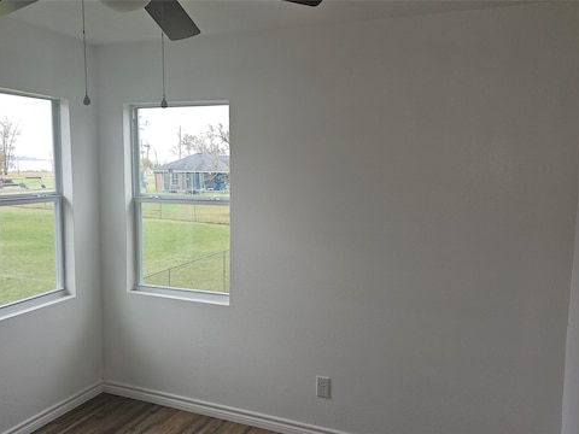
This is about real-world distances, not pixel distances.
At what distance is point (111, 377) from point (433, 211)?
257 centimetres

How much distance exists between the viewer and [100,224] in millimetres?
3420

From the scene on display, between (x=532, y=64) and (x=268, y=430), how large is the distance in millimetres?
2577

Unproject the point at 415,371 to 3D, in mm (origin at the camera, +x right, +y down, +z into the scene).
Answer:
(709, 875, 2764)

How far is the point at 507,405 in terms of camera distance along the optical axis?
2.61m

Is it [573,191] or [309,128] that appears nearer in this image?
[573,191]

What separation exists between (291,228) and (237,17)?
1240mm

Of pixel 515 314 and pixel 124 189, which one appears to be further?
pixel 124 189

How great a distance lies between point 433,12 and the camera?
2.55 m

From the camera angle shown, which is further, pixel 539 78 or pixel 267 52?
pixel 267 52

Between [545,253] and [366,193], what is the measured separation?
0.95 metres

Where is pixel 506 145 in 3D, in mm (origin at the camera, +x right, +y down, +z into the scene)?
(1099, -365, 2512)

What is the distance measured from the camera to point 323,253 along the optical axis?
2.90m

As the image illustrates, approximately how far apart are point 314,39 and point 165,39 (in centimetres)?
98

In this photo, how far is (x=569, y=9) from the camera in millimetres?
2344

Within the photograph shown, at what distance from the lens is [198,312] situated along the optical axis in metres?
3.22

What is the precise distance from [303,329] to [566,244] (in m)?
1.49

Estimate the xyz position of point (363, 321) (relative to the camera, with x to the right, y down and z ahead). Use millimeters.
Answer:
(431, 609, 2843)

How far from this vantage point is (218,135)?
3.17 m

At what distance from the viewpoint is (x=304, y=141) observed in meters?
2.88

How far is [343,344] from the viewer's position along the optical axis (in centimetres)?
290
